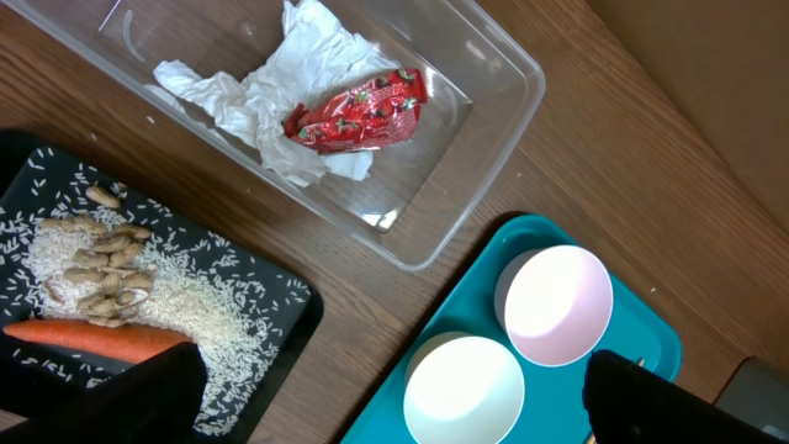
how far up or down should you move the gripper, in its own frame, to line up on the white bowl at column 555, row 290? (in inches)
down 6.9
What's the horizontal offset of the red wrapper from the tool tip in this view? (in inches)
left 1.0
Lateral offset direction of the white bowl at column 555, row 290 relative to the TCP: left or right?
right
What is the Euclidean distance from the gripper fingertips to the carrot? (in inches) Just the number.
12.6
